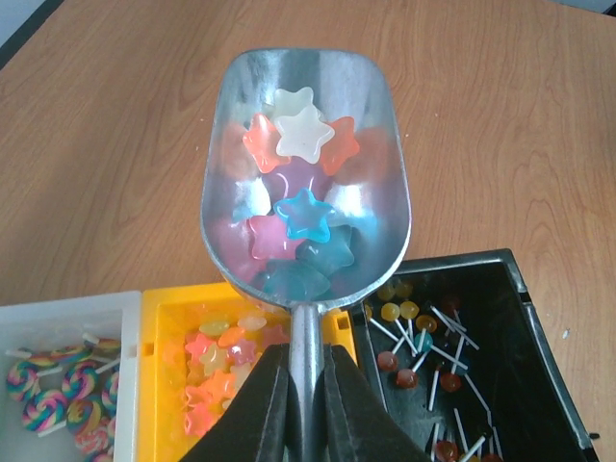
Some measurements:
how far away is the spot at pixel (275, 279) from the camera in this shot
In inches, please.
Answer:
4.2 in
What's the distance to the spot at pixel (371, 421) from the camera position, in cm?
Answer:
5.9 cm
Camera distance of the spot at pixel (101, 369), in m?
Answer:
0.262 m
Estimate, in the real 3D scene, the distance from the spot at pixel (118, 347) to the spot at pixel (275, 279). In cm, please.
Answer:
21.3 cm
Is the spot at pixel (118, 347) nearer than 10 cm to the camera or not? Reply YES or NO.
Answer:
NO
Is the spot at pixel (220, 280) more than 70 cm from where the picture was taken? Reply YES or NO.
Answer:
NO
